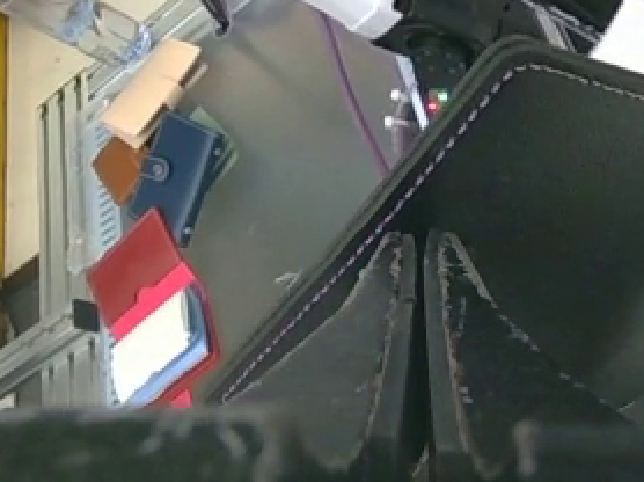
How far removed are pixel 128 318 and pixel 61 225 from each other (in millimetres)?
186

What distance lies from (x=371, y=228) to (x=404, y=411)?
0.069 meters

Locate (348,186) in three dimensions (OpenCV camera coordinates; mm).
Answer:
(22, -43, 711)

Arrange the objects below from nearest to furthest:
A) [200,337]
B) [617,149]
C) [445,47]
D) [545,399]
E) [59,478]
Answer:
[59,478], [545,399], [617,149], [445,47], [200,337]

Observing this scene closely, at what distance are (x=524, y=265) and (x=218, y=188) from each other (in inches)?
26.18

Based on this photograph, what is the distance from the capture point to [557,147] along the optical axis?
0.455 feet

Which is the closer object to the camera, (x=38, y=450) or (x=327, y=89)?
(x=38, y=450)

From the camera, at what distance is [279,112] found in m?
0.790

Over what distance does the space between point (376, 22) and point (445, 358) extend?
0.448 metres

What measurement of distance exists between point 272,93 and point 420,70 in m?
0.268

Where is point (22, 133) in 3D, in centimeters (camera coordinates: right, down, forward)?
(-84.7, -31.2, 266.4)

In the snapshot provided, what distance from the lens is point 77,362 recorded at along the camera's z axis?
87.0 centimetres

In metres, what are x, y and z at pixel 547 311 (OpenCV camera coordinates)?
(0.044, 0.014, 0.174)

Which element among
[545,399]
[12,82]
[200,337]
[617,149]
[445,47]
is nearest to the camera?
[545,399]

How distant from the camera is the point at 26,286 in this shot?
239.3 centimetres

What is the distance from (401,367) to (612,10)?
0.163 meters

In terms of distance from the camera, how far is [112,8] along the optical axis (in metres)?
0.930

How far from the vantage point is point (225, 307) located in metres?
0.763

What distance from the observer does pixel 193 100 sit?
2.874 feet

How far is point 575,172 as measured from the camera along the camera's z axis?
0.472ft

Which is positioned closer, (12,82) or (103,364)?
(103,364)

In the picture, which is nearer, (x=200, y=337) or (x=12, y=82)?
(x=200, y=337)

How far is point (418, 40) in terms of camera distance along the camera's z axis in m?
0.529
